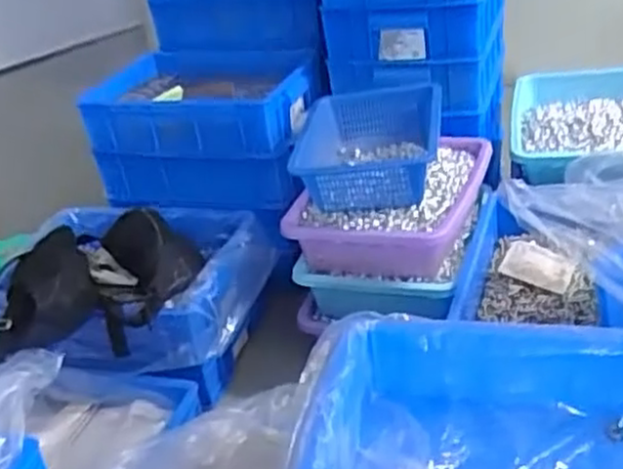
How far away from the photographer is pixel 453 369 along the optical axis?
0.820 meters

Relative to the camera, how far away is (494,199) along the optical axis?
4.293 feet

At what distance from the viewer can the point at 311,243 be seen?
1194mm

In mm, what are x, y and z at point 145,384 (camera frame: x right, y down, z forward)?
(-266, 239, 1163)

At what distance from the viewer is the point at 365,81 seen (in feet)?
4.702

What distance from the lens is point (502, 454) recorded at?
785mm

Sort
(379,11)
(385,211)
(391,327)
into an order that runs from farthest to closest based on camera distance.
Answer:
(379,11) → (385,211) → (391,327)

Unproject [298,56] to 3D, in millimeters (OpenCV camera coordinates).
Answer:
(-26, -359, 1470)

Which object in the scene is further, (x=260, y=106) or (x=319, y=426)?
(x=260, y=106)

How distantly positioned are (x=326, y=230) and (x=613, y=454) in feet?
1.807

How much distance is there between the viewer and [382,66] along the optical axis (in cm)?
137.8

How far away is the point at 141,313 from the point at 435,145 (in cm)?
58.9

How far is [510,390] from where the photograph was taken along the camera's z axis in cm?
81.9

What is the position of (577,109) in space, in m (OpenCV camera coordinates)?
(0.515, -0.241, 1.403)

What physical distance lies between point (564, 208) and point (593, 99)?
1.782 ft

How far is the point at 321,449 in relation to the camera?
0.676 m

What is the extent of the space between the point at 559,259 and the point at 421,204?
257 millimetres

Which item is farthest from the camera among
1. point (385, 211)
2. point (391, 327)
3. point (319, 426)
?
point (385, 211)

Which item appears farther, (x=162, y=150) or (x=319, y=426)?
(x=162, y=150)

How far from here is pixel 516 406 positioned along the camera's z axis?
0.823 m

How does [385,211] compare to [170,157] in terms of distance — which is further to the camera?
[170,157]

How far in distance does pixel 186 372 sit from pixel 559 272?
0.620m

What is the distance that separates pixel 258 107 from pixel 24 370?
2.124 feet
